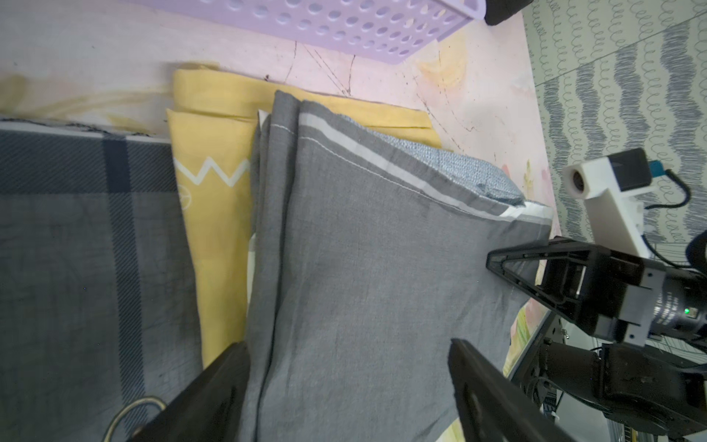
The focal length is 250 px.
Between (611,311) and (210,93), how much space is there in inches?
12.45

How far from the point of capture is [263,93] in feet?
0.482

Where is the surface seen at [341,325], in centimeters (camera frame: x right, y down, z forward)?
(-0.5, 6.1, 14.6)

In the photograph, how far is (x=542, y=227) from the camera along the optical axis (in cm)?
26.3

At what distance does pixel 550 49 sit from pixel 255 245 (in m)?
0.690

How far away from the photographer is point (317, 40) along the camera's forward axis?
7.27 inches

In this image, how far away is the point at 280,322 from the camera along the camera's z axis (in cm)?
13.0

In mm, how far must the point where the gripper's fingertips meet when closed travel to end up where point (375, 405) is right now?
91

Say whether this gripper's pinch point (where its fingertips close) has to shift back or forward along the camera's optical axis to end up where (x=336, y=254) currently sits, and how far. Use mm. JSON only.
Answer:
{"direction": "forward", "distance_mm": 51}

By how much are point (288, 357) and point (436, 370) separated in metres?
0.129

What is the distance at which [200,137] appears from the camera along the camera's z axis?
0.117 m

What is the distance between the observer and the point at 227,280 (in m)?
0.123

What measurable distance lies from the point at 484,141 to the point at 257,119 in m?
0.318

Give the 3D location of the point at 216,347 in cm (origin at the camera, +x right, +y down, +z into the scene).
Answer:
(-6.4, 5.9, 11.9)

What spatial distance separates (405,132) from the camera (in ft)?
0.756

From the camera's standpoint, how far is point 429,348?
0.633ft

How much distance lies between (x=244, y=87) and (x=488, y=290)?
0.268 meters

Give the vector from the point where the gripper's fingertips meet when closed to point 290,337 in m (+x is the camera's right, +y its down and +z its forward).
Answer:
(-0.032, 0.010, 0.037)

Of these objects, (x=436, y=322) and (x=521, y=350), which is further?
(x=521, y=350)

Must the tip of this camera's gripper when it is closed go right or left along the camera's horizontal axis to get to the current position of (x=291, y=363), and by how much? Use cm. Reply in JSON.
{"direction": "left", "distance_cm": 3.1}

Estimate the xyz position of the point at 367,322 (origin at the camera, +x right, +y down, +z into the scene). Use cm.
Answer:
(1.1, 6.3, 15.7)

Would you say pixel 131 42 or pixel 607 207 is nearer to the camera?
pixel 131 42

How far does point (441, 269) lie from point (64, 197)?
0.223 m

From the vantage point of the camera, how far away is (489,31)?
38.1cm

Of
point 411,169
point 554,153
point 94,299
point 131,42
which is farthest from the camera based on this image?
point 554,153

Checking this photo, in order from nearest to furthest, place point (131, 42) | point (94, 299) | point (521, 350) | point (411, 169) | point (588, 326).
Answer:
point (94, 299)
point (131, 42)
point (411, 169)
point (588, 326)
point (521, 350)
